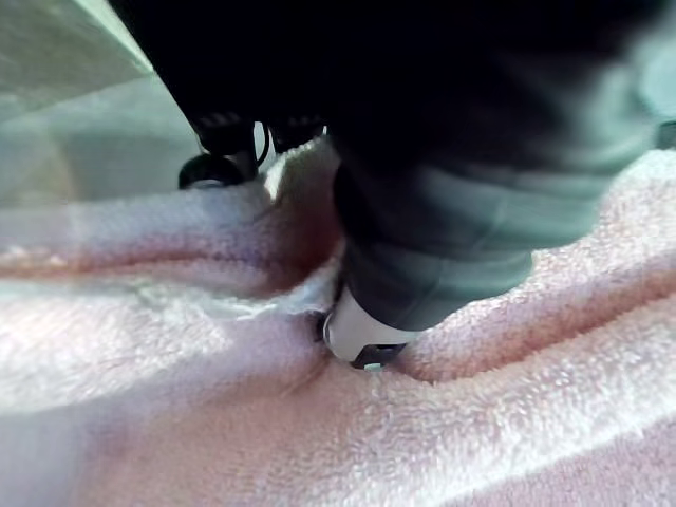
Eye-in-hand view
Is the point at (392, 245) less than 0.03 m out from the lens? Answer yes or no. no
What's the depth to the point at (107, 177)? about 0.156 m
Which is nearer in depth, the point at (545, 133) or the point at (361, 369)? the point at (545, 133)
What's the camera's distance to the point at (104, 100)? about 0.161 m
